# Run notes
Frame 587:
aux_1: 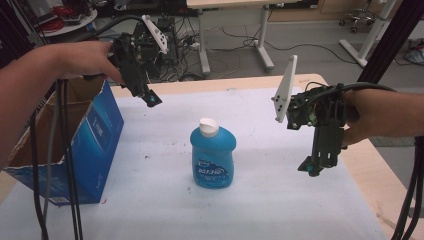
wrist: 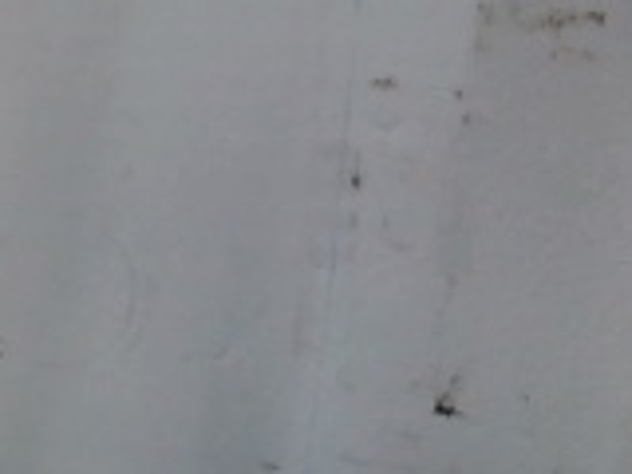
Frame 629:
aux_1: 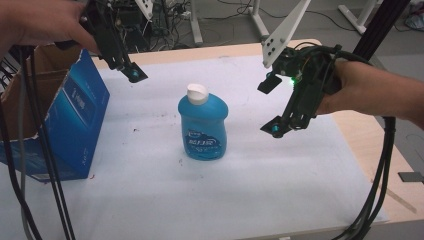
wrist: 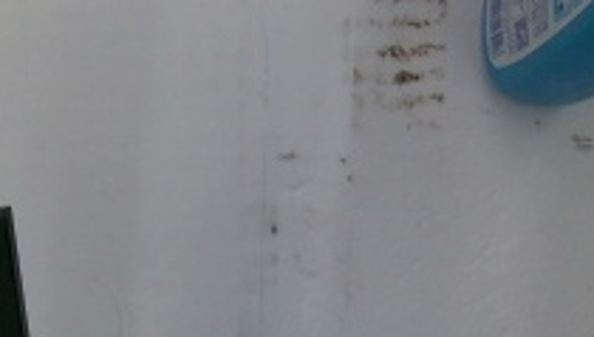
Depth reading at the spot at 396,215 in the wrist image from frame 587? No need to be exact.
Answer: about 11 in
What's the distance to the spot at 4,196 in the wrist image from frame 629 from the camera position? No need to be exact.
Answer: about 10 in
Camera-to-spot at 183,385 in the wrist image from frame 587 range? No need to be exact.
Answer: about 11 in
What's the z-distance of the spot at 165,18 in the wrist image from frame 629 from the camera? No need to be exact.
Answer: about 11 in
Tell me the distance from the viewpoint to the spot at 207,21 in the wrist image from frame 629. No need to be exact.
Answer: about 11 in
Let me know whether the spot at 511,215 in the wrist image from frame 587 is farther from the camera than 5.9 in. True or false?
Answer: true
